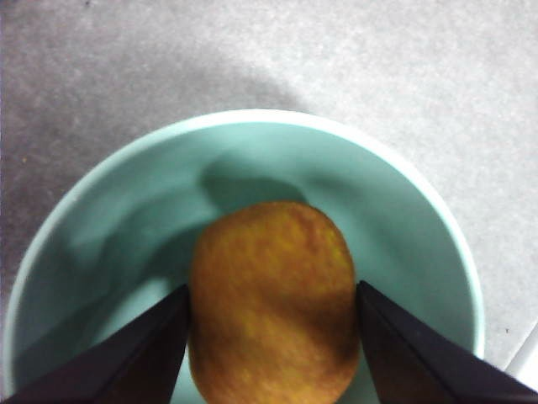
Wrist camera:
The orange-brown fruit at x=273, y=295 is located 0.024 metres from the end effector's fingertips.
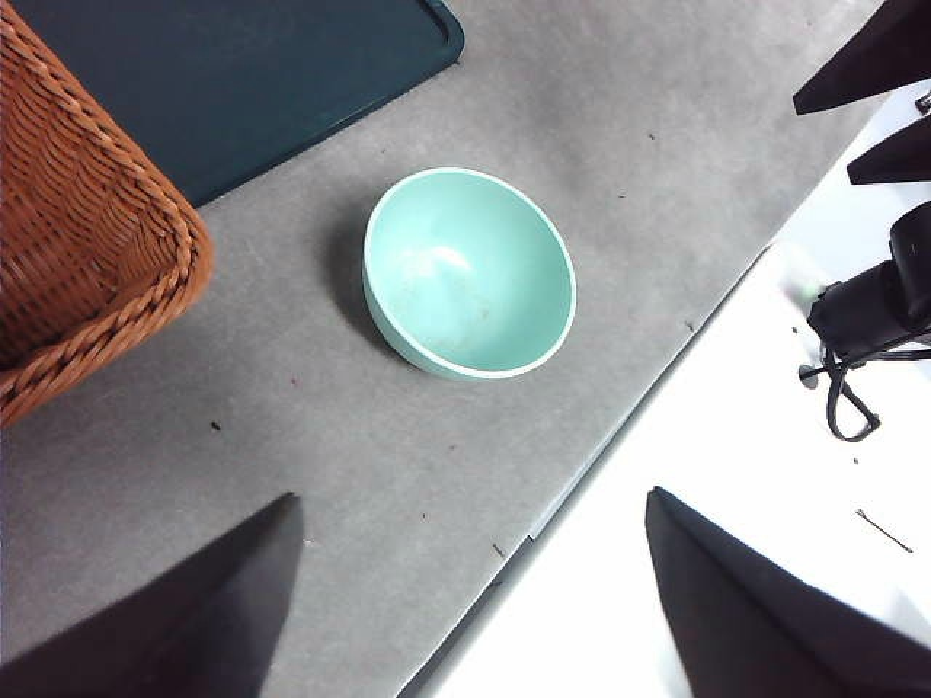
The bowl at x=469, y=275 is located 0.290 metres from the end effector's fingertips.
